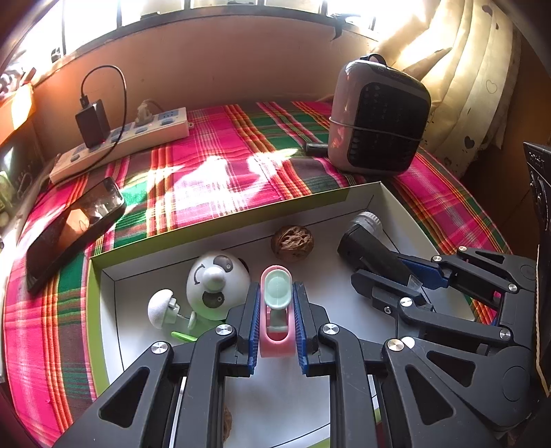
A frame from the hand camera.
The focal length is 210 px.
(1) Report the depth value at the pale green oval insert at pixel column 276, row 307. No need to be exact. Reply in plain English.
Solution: It's about 0.10 m away.
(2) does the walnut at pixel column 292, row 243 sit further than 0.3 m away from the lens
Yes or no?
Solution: No
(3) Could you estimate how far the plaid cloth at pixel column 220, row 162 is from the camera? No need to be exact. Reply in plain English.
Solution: I'd say 0.22 m.
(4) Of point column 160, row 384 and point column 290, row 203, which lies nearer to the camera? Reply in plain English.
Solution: The closer one is point column 160, row 384.
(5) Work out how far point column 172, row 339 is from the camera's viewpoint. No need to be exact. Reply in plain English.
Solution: Maybe 0.11 m.
